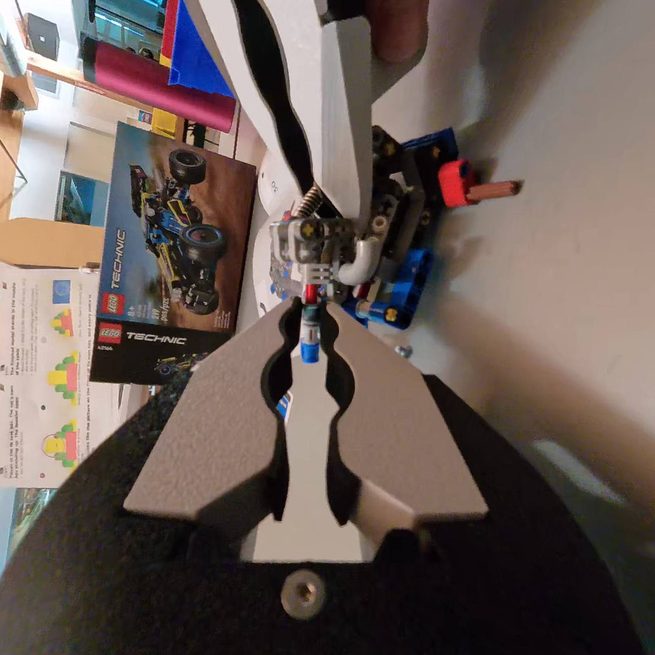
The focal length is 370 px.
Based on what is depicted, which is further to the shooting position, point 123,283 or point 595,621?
point 123,283

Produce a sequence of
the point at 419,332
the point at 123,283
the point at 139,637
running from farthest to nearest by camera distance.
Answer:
the point at 123,283
the point at 419,332
the point at 139,637

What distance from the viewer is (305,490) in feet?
0.72

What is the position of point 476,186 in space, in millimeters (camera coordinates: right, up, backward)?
(50, 47, -129)

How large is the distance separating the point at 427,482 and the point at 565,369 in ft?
0.19

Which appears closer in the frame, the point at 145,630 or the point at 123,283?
the point at 145,630

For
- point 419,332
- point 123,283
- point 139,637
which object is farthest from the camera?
point 123,283

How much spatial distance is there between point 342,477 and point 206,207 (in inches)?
15.00

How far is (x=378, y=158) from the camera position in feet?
0.46

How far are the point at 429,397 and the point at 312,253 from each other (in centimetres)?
6.8

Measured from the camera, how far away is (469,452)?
7.6 centimetres

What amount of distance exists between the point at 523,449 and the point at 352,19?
0.414ft

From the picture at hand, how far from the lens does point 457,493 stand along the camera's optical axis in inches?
2.67

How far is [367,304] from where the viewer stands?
0.14 metres

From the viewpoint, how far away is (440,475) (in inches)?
2.79

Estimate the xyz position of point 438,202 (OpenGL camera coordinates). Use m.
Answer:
(0.042, 0.048, -0.146)

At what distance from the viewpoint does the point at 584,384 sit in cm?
9.6

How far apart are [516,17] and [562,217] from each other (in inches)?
3.07

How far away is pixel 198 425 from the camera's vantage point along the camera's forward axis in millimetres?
79

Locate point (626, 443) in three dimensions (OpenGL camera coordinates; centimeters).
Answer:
(6.8, -2.7, -8.7)

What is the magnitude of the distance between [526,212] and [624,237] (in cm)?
2.9

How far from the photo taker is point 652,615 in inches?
3.06

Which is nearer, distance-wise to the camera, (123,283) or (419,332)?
(419,332)
